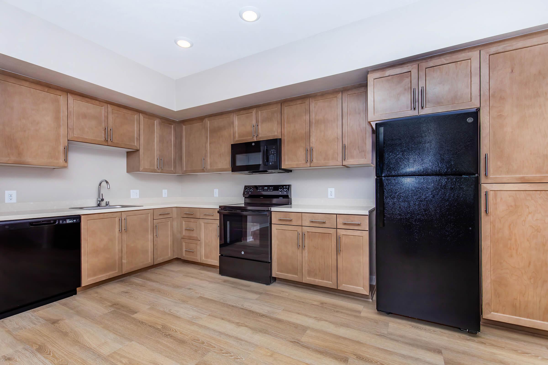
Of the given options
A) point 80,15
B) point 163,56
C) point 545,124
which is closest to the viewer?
point 545,124

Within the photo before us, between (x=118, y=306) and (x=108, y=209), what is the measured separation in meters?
1.10

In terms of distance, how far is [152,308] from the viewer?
2338 mm

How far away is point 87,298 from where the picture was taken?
2559 mm

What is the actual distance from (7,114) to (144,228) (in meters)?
1.71

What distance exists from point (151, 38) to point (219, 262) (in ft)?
8.45

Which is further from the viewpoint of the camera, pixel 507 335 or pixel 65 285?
pixel 65 285

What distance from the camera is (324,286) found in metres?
2.66

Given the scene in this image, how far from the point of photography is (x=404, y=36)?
2.14 meters

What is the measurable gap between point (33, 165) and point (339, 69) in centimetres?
312

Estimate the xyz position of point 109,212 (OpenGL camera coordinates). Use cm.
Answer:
(-186, -34, -292)

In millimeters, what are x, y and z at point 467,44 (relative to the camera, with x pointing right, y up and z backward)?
(1460, 1044, -1952)

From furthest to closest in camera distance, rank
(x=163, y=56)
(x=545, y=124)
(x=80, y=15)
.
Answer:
(x=163, y=56), (x=80, y=15), (x=545, y=124)

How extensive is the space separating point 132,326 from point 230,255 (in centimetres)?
129

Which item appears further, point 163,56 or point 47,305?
point 163,56

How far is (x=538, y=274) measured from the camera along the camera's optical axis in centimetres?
181

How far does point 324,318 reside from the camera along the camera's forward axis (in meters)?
2.17

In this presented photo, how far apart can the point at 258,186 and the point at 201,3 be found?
2.14 m

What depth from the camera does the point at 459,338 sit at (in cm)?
187

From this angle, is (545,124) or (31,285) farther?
(31,285)

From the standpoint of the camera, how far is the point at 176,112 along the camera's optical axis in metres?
3.60

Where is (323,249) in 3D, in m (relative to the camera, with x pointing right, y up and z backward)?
(0.51, -0.68, -2.65)

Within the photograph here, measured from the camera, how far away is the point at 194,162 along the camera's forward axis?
3.88 metres
